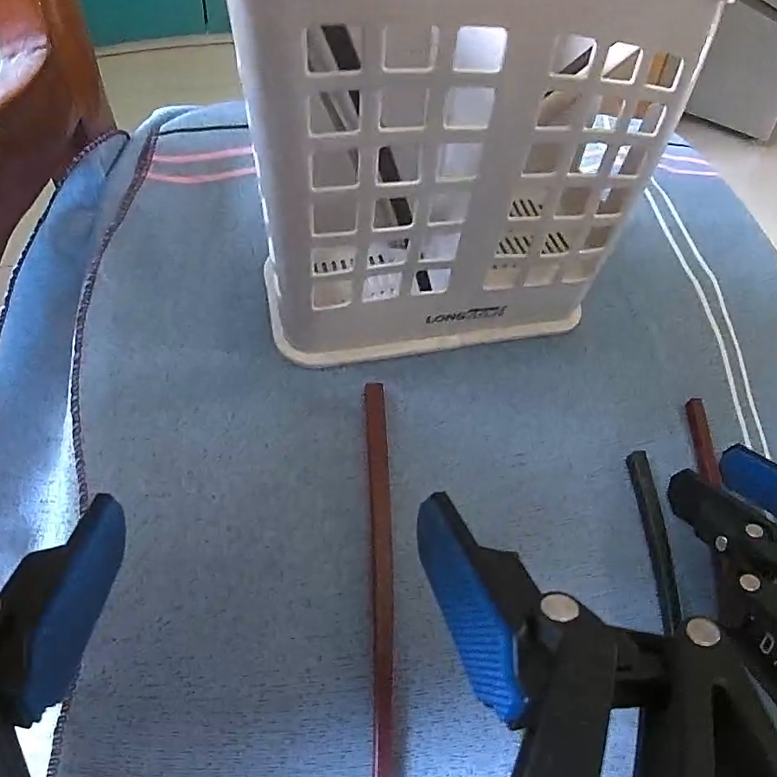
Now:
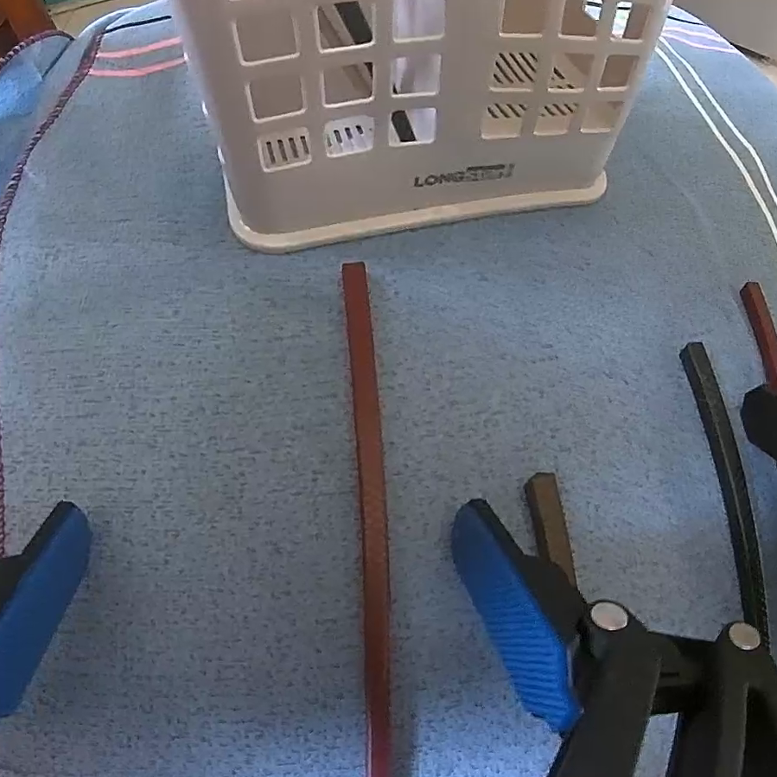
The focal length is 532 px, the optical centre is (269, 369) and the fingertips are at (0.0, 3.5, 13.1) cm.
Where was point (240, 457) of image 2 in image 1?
[281, 532]
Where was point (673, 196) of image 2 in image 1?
[637, 328]
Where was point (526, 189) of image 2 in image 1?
[514, 323]
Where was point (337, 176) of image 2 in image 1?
[368, 314]
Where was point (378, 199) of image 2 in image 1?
[397, 331]
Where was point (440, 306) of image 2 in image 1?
[439, 420]
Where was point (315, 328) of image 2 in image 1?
[342, 434]
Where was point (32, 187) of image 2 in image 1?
[106, 288]
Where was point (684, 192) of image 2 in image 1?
[646, 323]
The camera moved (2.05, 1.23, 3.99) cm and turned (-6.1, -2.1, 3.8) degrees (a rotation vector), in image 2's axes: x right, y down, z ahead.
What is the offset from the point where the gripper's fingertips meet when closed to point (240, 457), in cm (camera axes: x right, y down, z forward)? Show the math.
Same point in image 1: (281, 532)
Lens distortion: small
Corrected for the turn = (281, 532) rotated by (6.1, 2.1, -3.8) degrees = (309, 470)
Parallax in x = 309 − 240 = 69 px
Pixels from centre = 309 − 269 = 40 px
Depth = (focal length × move right − pixels from centre × move ahead) / parallax = (532 × 2.05 − 40 × 3.99) / 69 = (1090.6 − 159.6) / 69 = 931 / 69 = 13.5 cm
Right of the camera = (x − centre x) × depth / focal length = (240 − 269) × 13.5 / 532 = -0.7 cm
Down from the camera = (y − centre y) × depth / focal length = (457 − 369) × 13.5 / 532 = 2.2 cm
Offset = (right, down, depth) − fingertips = (-0.7, 2.2, 13.5) − (0.0, 3.5, 13.1) = (-0.7, -1.3, 0.4) cm
If I closed now, would that point be between the fingertips? maybe
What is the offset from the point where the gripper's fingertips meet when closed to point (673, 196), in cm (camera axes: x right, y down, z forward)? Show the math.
Same point in image 1: (637, 328)
Lens distortion: too large to triangulate
Estimated depth ≈ 14.5 cm
Right of the camera ≈ 14.8 cm
Down from the camera ≈ -6.3 cm
Offset = (right, down, depth) − fingertips = (14.8, -6.3, 14.5) − (0.0, 3.5, 13.1) = (14.8, -9.8, 1.4) cm
If I closed now, would that point be between the fingertips? no
